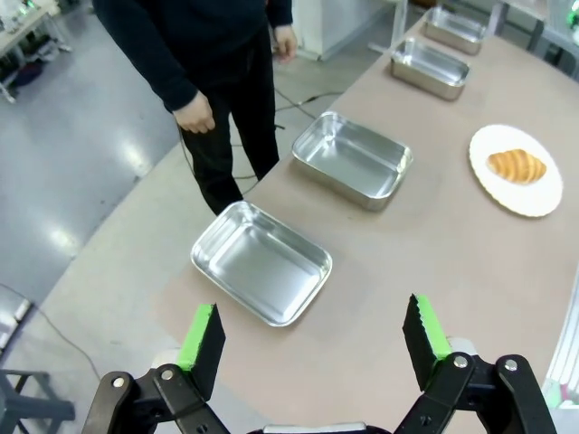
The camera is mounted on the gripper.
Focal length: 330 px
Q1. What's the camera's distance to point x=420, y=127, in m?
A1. around 0.618 meters

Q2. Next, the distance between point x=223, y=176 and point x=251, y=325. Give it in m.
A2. around 0.808 meters

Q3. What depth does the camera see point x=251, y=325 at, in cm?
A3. around 46.2 centimeters

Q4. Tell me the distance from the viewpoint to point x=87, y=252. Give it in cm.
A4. around 159.6 centimeters

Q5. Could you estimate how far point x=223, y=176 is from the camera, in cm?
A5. around 118.1 centimeters

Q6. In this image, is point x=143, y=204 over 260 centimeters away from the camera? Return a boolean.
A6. false

